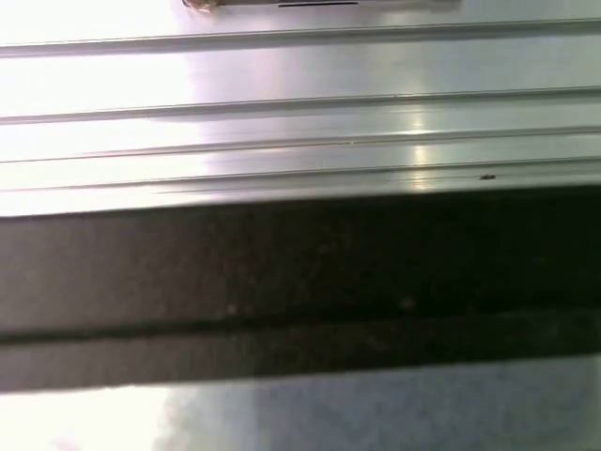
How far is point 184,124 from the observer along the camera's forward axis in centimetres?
20.3

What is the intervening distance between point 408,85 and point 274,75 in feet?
0.245

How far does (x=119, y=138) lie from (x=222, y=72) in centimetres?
6.7

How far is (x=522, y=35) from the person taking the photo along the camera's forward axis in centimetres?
20.7

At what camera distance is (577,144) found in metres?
0.206

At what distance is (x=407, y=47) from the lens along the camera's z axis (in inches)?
8.13

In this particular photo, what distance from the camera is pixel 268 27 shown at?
0.672 ft

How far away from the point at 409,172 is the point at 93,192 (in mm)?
177

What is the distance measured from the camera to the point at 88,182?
0.661ft

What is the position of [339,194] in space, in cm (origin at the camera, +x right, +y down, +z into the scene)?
(2.3, -2.0, 20.8)

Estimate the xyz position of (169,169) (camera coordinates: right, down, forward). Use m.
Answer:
(-0.070, -0.033, 0.203)

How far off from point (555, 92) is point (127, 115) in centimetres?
23.9

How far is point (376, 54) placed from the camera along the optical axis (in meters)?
0.206

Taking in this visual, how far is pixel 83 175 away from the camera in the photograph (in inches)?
7.93

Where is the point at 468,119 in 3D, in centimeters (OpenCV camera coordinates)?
(9.4, -6.1, 20.6)

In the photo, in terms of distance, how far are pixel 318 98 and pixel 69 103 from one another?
0.449ft

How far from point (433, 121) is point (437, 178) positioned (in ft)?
0.102

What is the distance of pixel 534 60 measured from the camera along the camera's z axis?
0.679 feet
